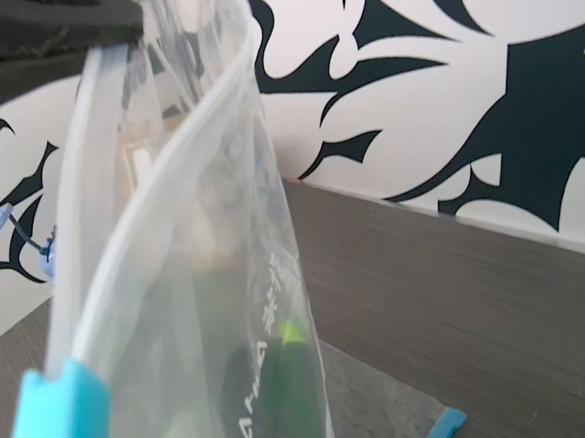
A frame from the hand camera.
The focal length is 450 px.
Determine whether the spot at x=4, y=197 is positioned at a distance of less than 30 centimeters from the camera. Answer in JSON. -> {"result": false}
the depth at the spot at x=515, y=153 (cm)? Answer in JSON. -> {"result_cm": 54.6}
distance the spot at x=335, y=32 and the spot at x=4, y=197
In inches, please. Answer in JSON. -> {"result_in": 20.1}
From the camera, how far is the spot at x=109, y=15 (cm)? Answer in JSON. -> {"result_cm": 13.2}
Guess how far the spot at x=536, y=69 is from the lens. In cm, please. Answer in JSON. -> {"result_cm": 49.1}
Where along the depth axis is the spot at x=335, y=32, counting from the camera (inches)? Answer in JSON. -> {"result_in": 23.0}
